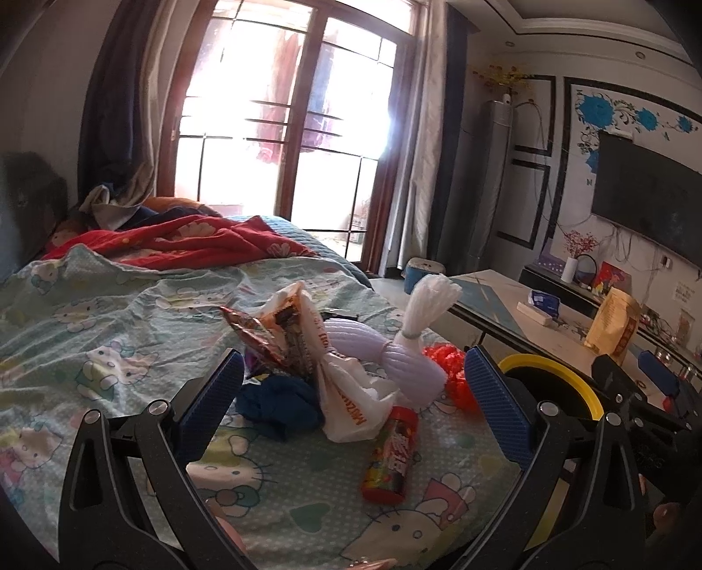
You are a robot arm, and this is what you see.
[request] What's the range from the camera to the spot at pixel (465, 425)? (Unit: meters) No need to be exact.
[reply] 0.24m
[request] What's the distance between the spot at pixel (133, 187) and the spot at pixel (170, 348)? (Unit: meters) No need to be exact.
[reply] 1.11m
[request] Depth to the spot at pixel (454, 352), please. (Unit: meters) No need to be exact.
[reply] 0.30m
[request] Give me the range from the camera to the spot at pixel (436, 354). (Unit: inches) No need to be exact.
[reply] 12in
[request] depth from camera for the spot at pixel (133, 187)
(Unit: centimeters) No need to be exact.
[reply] 88cm
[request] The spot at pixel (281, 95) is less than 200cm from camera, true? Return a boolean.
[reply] True
